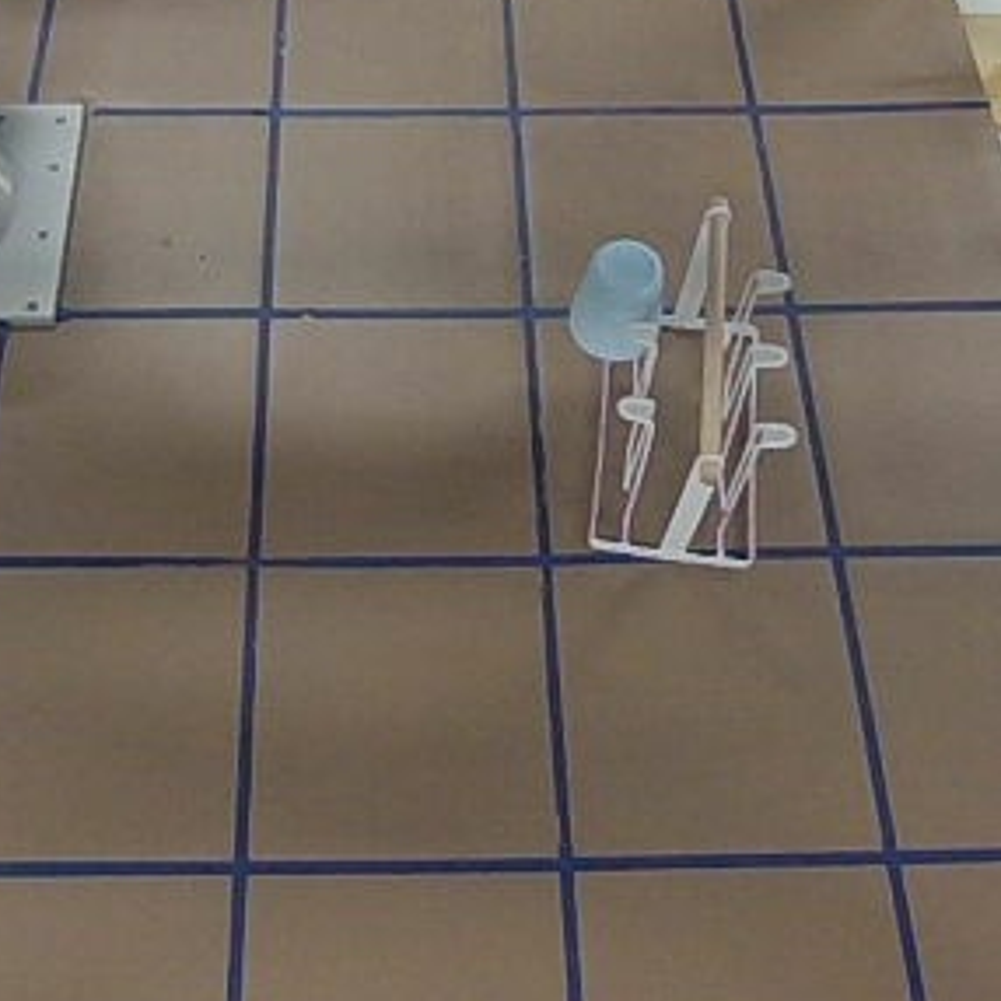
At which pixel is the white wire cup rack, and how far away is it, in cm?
(677, 418), 111.6 cm
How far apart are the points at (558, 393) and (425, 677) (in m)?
0.281
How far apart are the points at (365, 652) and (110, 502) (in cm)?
25.3
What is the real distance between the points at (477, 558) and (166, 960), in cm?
38.0
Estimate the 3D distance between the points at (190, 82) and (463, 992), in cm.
87.8
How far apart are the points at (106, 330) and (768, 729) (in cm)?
65.8
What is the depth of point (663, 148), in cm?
127.2
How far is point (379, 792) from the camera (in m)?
0.972
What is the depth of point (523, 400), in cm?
113.5
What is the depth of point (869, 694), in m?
1.003
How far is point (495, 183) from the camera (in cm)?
125.7
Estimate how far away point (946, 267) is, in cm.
119.8
